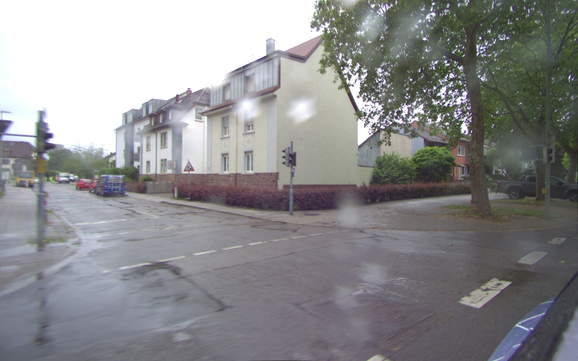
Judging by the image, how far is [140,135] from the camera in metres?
40.1

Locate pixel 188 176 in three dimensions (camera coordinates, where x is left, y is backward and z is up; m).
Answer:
(10.74, -33.37, 0.08)

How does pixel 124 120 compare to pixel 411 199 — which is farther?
pixel 124 120

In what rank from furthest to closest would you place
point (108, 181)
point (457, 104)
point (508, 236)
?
point (108, 181) → point (457, 104) → point (508, 236)

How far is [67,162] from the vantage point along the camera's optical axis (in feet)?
253

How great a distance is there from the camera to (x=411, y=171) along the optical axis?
93.8ft

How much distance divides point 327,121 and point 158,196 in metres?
15.8

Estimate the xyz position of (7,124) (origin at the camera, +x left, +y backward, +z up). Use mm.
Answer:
(6950, -7496, 1258)

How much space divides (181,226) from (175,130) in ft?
81.0

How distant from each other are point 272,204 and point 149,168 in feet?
90.5

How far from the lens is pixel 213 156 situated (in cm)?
2647

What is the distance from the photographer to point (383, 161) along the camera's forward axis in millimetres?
29888

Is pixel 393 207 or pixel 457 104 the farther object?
pixel 457 104

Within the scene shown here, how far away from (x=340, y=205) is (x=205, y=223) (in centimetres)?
778

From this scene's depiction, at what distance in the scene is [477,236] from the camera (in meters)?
8.12

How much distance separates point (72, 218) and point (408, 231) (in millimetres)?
13012

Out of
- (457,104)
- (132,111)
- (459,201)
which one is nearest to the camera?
(459,201)

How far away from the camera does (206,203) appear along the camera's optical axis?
62.3ft

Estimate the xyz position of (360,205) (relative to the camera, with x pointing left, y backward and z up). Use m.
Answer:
(-4.09, -16.16, -1.49)

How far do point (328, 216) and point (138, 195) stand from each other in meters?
22.4

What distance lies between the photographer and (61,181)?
2976 inches

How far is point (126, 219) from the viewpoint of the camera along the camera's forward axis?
1196 centimetres

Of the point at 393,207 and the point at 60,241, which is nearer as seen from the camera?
the point at 60,241
